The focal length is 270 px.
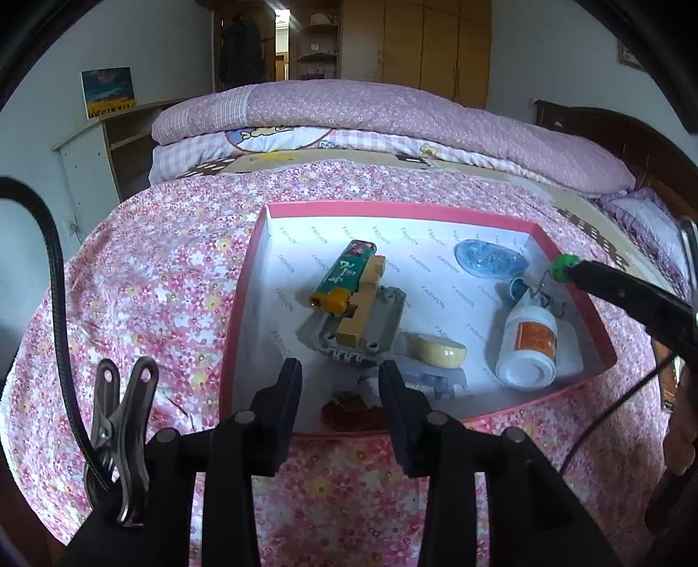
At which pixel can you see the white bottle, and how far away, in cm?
[529,348], 12.1 cm

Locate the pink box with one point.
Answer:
(590, 320)

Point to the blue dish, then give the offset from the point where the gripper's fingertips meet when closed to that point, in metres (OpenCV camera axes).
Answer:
(486, 259), offset (0.129, -0.068, 0.074)

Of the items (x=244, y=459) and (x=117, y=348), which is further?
(x=117, y=348)

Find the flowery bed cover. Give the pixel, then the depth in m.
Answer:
[153, 279], 0.175 m

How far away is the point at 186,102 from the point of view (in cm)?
52.2

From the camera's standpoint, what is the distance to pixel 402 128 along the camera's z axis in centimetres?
57.2

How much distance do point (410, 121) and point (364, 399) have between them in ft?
2.241

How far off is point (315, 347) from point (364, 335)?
3.2 cm

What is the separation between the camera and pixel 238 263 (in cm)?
20.7

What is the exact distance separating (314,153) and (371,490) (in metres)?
0.641

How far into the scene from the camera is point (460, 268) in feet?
0.695

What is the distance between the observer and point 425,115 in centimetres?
56.1

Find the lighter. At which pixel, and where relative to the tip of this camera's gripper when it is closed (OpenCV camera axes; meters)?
(344, 274), offset (0.005, -0.050, 0.041)

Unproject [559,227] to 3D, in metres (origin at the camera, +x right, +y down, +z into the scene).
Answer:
(0.398, -0.126, 0.343)

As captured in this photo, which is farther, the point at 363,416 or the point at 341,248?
the point at 341,248

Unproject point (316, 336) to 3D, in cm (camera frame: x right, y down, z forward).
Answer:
(-1.3, 2.3, 16.2)

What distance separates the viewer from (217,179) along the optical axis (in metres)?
0.359

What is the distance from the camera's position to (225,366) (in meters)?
0.116

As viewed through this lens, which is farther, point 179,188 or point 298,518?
point 179,188

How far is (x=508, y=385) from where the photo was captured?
141mm

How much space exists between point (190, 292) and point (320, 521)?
0.176 metres
